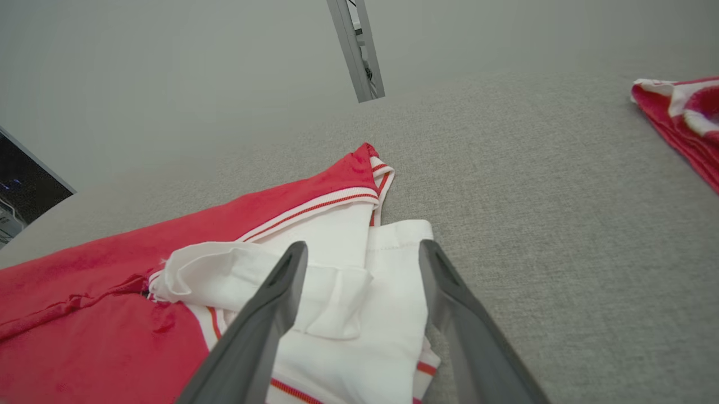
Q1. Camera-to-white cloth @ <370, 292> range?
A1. about 0.143 m

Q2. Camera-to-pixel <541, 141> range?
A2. about 0.198 m

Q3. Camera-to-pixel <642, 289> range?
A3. about 0.116 m

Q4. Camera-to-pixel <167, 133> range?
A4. about 0.728 m

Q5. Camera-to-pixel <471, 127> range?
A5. about 0.235 m

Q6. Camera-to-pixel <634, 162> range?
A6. about 0.163 m

